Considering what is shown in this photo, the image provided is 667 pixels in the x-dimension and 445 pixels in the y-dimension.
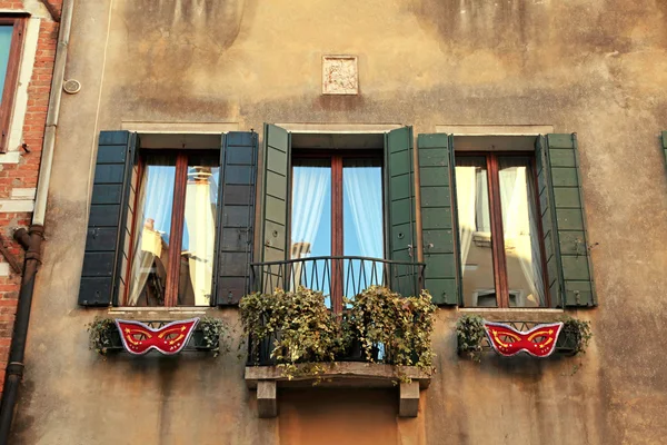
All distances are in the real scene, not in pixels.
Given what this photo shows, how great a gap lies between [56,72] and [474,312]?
5342 mm

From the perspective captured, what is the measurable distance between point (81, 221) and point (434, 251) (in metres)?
3.72

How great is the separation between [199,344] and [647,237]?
476cm

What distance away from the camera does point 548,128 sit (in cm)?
1078

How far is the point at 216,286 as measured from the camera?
9.91 m

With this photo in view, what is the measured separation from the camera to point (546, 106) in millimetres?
10891

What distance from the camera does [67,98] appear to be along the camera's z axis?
10.9 metres

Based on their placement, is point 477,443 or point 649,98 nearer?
point 477,443

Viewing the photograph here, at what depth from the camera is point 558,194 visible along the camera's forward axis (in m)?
10.3

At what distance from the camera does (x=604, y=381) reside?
9531 mm

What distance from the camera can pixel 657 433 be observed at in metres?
9.29

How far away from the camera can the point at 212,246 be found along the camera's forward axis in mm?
10508

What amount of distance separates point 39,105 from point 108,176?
1.24 metres

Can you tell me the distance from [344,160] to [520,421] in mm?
3602

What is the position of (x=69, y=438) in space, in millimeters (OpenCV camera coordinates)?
(-2516, 2060, 9273)

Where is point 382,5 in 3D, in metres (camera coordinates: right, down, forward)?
(0.58, -2.56, 11.45)

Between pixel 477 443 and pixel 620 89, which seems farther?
pixel 620 89

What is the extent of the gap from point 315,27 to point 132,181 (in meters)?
2.79

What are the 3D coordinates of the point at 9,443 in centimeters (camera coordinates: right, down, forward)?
(-307, 209, 921)

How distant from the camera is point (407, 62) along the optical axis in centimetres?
1113
